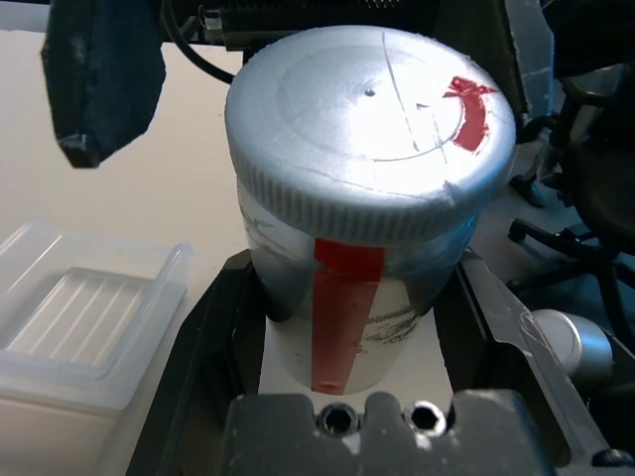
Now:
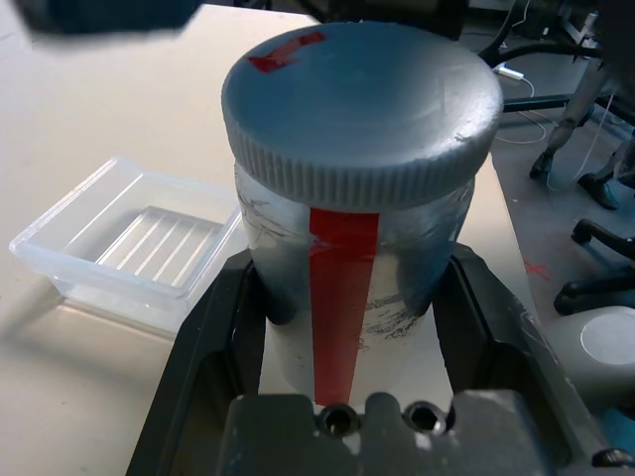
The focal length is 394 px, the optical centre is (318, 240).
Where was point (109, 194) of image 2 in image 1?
[25, 261]
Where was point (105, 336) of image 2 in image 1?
[23, 424]
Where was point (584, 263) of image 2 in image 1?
[522, 260]
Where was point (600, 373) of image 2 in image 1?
hidden
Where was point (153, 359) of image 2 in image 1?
[80, 441]
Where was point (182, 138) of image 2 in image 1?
[106, 188]
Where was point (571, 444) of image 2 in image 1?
on the gripper
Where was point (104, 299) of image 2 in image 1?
[21, 383]
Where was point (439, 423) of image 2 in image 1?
on the gripper
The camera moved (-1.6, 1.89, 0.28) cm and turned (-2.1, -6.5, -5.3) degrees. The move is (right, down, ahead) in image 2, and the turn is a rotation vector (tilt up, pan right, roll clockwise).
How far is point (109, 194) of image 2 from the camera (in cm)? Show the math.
Same point in image 1: (25, 261)
Lens distortion: small
Without the rotation = (25, 261) rotated by (2.1, 6.5, 5.3) degrees = (89, 222)
Disparity in y = 222 - 194 = 28 px
Pixels from centre = 222 - 240 = -18 px
Depth = (focal length * move down - pixels from centre * move ahead) / disparity = (394 * 1.89 - (-18) * 0.28) / 28 = (744.66 - (-5.04)) / 28 = 749.7 / 28 = 26.8 cm
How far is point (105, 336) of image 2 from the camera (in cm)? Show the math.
Same point in image 1: (23, 424)
Lens distortion: small
Without the rotation = (23, 424) rotated by (2.1, 6.5, 5.3) degrees = (78, 370)
Disparity in y = 370 - 336 = 34 px
Pixels from centre = 370 - 240 = 130 px
Depth = (focal length * move down - pixels from centre * move ahead) / disparity = (394 * 1.89 - 130 * 0.28) / 34 = (744.66 - 36.4) / 34 = 708.26 / 34 = 20.8 cm
